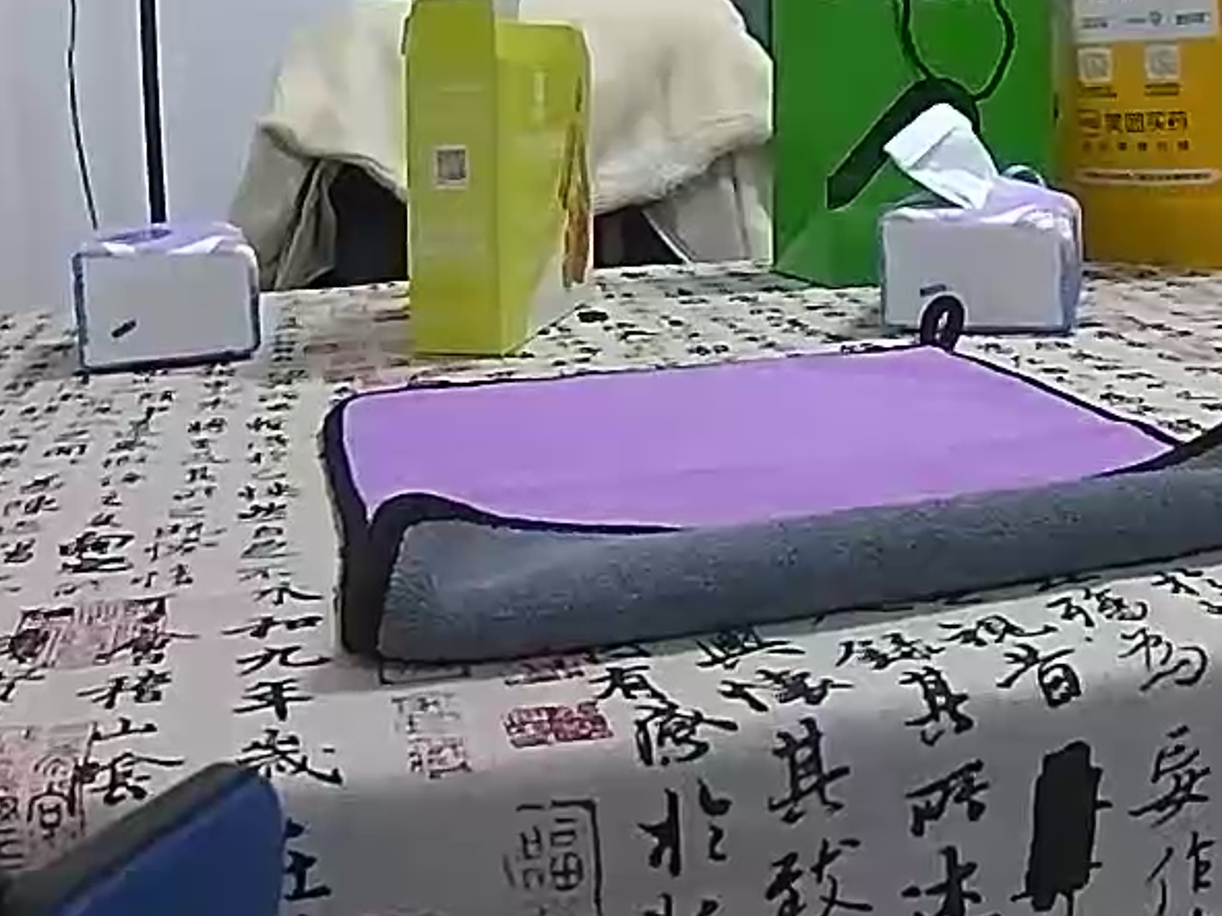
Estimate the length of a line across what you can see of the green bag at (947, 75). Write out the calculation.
Physical size: about 18.4 cm
Endpoints: (774, 78), (1049, 74)
Size in the image = sqrt((1049 - 774)^2 + (78 - 74)^2) = 275 px
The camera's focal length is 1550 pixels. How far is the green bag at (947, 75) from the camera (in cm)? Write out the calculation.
Depth = focal length * physical size / size in the image = 1550 * 18.4 / 275 = 103.7 cm
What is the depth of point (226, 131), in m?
2.163
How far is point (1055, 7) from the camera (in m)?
1.043
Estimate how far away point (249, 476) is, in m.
0.551
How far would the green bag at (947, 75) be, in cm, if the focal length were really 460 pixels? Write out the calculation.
Depth = focal length * physical size / size in the image = 460 * 18.4 / 275 = 30.8 cm
